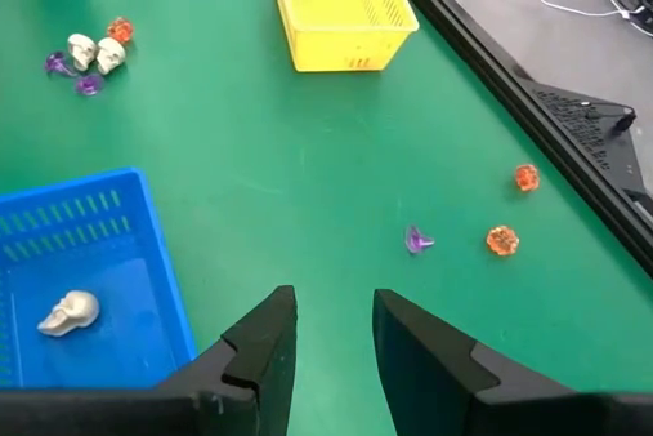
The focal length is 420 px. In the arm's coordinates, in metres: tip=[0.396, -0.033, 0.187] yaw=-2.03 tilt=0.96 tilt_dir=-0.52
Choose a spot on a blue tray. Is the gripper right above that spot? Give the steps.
Blue tray: pixel (34, 284)
Going straight down, the gripper lands at: (288, 422)
Offset right in the image ≈ -0.167 m
Offset up in the image ≈ 0.076 m
Image right, in the arm's axes = (cos(yaw), sin(yaw)) = (cos(-2.03), sin(-2.03)) = (-0.443, -0.896)
Image up, in the arm's axes = (-sin(yaw), cos(yaw)) = (0.896, -0.443)
Move = offset right * image right + offset up * image up = -0.167 * (-0.443, -0.896) + 0.076 * (0.896, -0.443) = (0.142, 0.116) m
Target = tip + move = (0.396, -0.033) + (0.142, 0.116) = (0.538, 0.083) m
Length of the move = sqrt(0.142^2 + 0.116^2) = 0.183 m
Lined up (within 0.02 m)? 0.183 >= 0.02, so no
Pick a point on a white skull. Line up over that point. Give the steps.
White skull: pixel (70, 311)
Going straight down, the gripper lands at: (288, 422)
Offset right in the image ≈ -0.132 m
Offset up in the image ≈ 0.053 m
Image right, in the arm's axes = (cos(yaw), sin(yaw)) = (cos(-2.03), sin(-2.03)) = (-0.443, -0.896)
Image up, in the arm's axes = (-sin(yaw), cos(yaw)) = (0.896, -0.443)
Move = offset right * image right + offset up * image up = -0.132 * (-0.443, -0.896) + 0.053 * (0.896, -0.443) = (0.106, 0.095) m
Target = tip + move = (0.396, -0.033) + (0.106, 0.095) = (0.502, 0.062) m
Length of the move = sqrt(0.106^2 + 0.095^2) = 0.142 m
Lined up already (within 0.02 m)? 0.142 >= 0.02, so no
